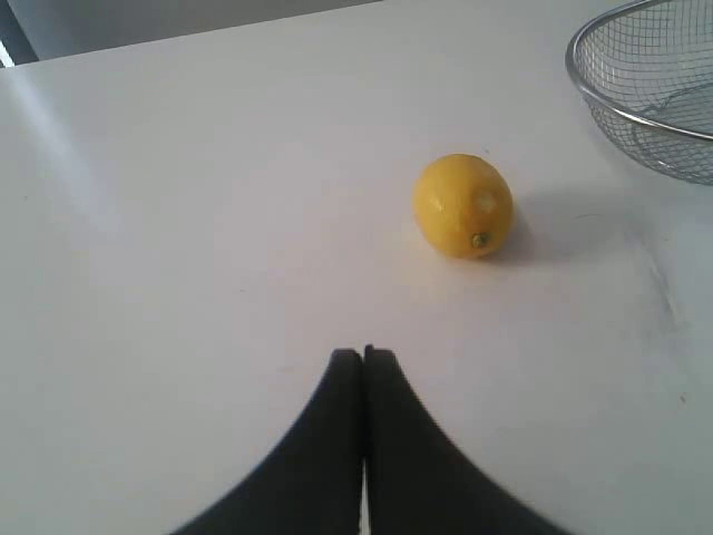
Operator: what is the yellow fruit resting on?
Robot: a white table
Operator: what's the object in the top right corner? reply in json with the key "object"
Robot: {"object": "wire mesh basket"}
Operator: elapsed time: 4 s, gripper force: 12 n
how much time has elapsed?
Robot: 4 seconds have elapsed.
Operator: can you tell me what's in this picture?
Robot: a robot gripper points across a white surface toward a yellow lemon, with part of a metal mesh basket off to the right.
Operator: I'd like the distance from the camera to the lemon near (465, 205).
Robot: 11.1 inches
